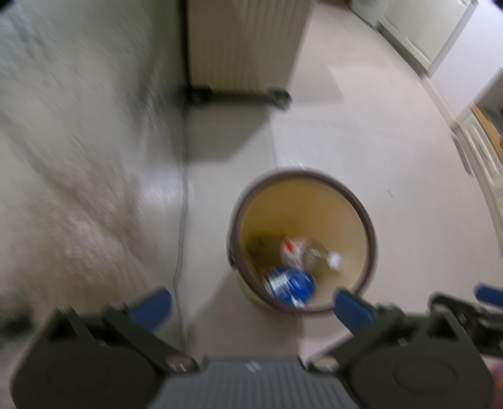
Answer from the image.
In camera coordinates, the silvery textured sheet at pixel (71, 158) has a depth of 5 in.
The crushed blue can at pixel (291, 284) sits 19 in from the camera.
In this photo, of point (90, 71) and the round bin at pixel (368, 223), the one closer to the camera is point (90, 71).
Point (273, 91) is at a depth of 32 in.
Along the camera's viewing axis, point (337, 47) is 48 in out.
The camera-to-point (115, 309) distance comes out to 3 in.
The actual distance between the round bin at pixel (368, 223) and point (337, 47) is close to 53 in.
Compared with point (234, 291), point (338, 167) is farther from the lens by 8 in.
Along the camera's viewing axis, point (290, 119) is 33 in out.
